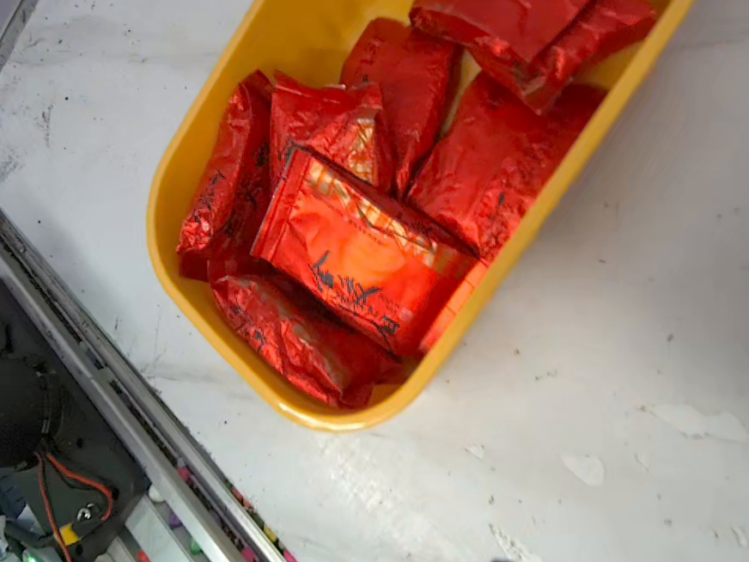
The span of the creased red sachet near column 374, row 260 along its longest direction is 0.091 m.
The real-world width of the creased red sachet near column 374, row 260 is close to 0.054 m.
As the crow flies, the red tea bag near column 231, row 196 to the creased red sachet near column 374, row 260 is 0.074 m.
